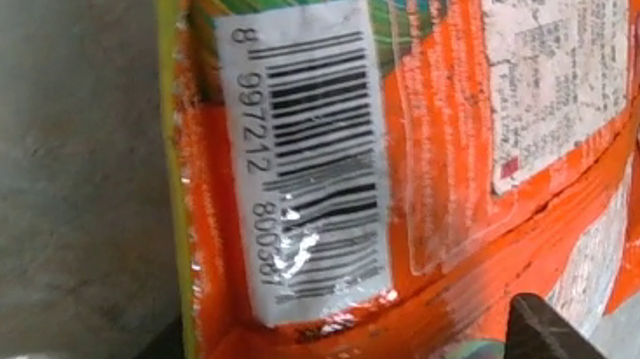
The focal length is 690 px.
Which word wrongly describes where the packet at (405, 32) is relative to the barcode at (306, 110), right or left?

Left

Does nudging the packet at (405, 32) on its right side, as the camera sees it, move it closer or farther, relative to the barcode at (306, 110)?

Closer

